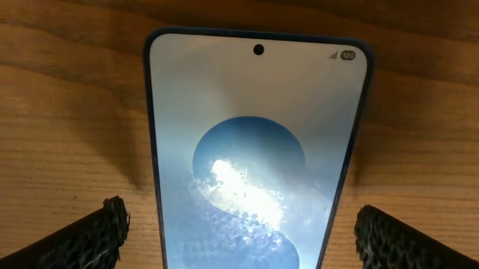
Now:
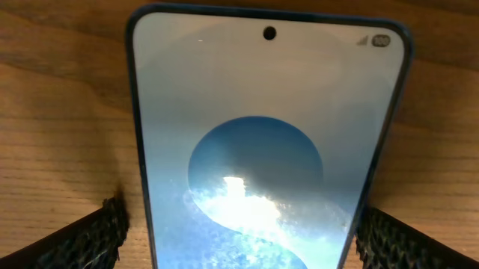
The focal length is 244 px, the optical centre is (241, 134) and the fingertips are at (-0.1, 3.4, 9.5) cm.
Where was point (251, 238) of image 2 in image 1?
[246, 221]
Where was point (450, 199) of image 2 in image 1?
[418, 188]
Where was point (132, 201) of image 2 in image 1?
[144, 190]
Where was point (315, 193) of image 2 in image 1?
[300, 181]
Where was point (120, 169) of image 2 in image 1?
[135, 162]
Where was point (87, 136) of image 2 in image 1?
[108, 133]
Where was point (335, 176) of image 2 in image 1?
[316, 167]
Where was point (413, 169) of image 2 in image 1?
[386, 162]
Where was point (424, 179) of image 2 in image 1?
[396, 170]
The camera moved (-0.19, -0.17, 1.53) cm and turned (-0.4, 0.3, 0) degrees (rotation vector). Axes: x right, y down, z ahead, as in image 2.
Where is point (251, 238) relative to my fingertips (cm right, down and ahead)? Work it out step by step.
Same point in image 1: (246, 221)
Lens distortion: small
With the camera's turn undone = (246, 221) rotated by (0.4, -0.3, 0) degrees = (245, 219)
Shift in y = 219 - 238 = -19 px
Pixels from centre = 219 - 134 = 85 px
Depth = (focal length × move down - pixels from centre × move ahead) / shift = (244 × (-0.17) - 85 × 1.53) / (-19) = (-41.48 - 130.05) / (-19) = -171.53 / (-19) = 9.0 cm
Right of the camera = (x - centre x) × depth / focal length = (251 - 241) × 9.0 / 244 = 0.4 cm
Down from the camera = (y - centre y) × depth / focal length = (238 - 134) × 9.0 / 244 = 3.8 cm
From the fingertips = (right, down, depth) - fingertips = (0.4, 3.8, 9.0) - (-0.1, 3.4, 9.5) = (0.5, 0.4, -0.5) cm
Between the fingers? yes
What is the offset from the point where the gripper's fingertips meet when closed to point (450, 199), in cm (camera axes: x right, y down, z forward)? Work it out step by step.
Same point in image 1: (418, 188)
Lens distortion: small
With the camera's turn undone = (418, 188) rotated by (0.4, -0.3, 0) degrees = (416, 186)
Shift in x = 416 - 450 = -34 px
Pixels from centre = 416 - 241 = 175 px
Depth = (focal length × move right - pixels from centre × move ahead) / shift = (244 × (-0.19) - 175 × 1.53) / (-34) = (-46.36 - 267.75) / (-34) = -314.11 / (-34) = 9.2 cm
Right of the camera = (x - centre x) × depth / focal length = (450 - 241) × 9.2 / 244 = 7.9 cm
Down from the camera = (y - centre y) × depth / focal length = (199 - 134) × 9.2 / 244 = 2.5 cm
From the fingertips = (right, down, depth) - fingertips = (7.9, 2.5, 9.2) - (-0.1, 3.4, 9.5) = (8.0, -0.9, -0.3) cm
Between the fingers? no
